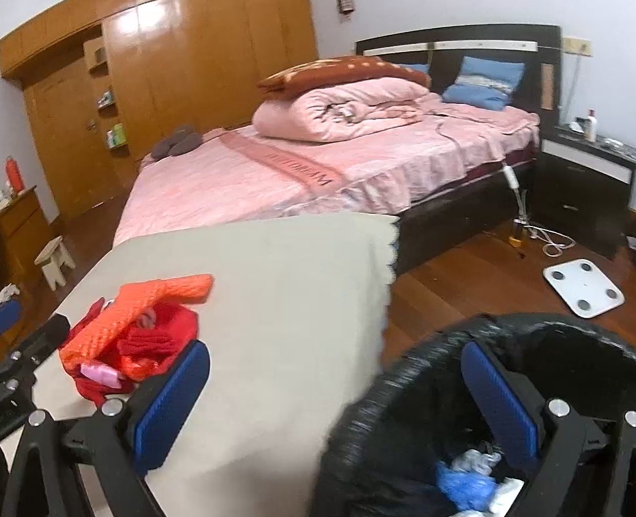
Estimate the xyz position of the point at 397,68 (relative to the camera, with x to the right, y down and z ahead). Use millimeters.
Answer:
(335, -833, 1146)

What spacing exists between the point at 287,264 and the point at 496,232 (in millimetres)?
1200

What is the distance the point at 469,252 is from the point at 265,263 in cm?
101.7

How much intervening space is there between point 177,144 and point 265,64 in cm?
187.2

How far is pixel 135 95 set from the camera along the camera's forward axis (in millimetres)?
2442

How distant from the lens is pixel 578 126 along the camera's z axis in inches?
38.93

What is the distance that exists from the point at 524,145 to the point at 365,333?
144.6 centimetres

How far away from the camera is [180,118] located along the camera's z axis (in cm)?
277.7

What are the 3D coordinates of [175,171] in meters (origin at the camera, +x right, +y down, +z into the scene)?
(-0.672, -0.407, 1.313)

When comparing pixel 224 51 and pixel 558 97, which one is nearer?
pixel 558 97

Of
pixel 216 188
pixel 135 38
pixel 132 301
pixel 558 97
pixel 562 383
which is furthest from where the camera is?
pixel 135 38

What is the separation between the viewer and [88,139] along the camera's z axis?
2708 millimetres

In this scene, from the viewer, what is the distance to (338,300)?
353 mm

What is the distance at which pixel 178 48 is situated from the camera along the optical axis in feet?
7.878

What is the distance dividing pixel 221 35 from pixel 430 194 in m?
2.933

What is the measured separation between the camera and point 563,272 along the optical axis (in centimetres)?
92.9

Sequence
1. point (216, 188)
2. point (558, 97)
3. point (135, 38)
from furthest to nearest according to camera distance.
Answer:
point (135, 38) > point (558, 97) > point (216, 188)

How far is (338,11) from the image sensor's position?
2.404 metres

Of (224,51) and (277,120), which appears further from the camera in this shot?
(224,51)

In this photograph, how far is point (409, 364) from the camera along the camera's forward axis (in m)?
0.220

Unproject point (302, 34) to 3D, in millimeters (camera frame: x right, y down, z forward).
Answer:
(-222, -2549, 2867)

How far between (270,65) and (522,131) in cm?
277.3
